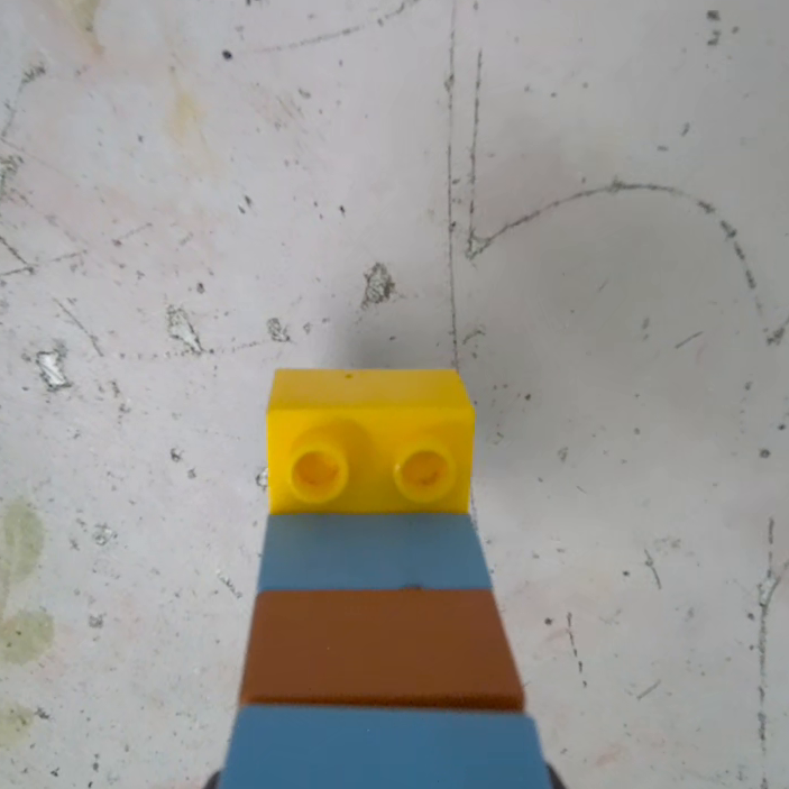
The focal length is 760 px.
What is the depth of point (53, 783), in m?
0.24
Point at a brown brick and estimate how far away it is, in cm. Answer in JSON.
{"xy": [406, 645], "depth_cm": 8.9}
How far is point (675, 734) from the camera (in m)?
0.20
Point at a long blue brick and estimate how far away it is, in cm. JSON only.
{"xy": [324, 552], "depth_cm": 10.7}
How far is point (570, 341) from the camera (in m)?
0.18
